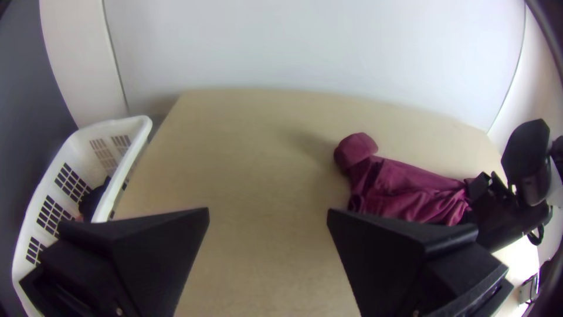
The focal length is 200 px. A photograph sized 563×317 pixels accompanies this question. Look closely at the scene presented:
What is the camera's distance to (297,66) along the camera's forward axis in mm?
557

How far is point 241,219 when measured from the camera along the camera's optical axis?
0.895 feet

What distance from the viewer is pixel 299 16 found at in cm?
44.1

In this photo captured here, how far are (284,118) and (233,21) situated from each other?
326mm

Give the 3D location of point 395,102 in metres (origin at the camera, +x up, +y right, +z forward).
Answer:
(0.216, 0.462, 0.601)

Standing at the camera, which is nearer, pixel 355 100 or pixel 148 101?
pixel 355 100

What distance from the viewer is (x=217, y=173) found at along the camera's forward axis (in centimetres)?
32.8

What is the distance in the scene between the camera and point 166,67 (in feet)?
1.880

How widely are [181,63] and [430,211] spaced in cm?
75.3

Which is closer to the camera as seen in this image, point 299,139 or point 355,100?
point 299,139

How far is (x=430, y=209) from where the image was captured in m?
0.251

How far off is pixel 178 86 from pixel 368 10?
2.162 ft

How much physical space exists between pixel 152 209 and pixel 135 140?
0.170 metres

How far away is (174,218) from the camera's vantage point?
0.072 metres

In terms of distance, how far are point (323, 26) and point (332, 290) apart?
59.5 centimetres

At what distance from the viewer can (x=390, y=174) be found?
0.987ft

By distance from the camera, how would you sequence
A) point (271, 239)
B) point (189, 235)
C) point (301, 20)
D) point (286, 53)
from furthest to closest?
point (286, 53) → point (301, 20) → point (271, 239) → point (189, 235)

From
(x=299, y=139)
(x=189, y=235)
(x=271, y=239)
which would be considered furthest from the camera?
(x=299, y=139)

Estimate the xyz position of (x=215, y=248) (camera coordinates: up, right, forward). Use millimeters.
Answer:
(-112, -68, 242)

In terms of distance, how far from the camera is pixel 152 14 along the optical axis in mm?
422

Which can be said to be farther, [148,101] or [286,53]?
[148,101]

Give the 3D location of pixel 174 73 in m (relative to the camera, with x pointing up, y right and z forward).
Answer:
(0.302, -0.316, 0.590)

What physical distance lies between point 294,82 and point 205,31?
1.042ft
